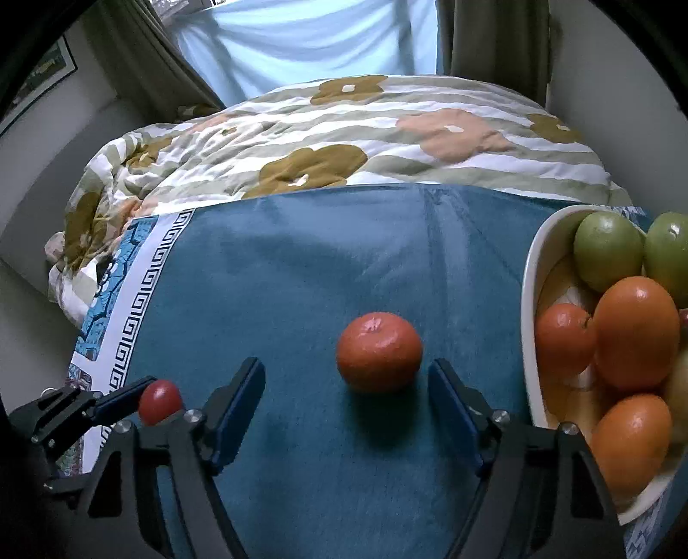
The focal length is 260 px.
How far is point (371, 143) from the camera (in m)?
0.531
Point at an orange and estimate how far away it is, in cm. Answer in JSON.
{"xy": [379, 352], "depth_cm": 10.1}
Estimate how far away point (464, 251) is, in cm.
15.1
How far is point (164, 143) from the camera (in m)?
0.777
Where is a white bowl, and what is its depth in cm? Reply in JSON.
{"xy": [530, 301], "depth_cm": 9.3}
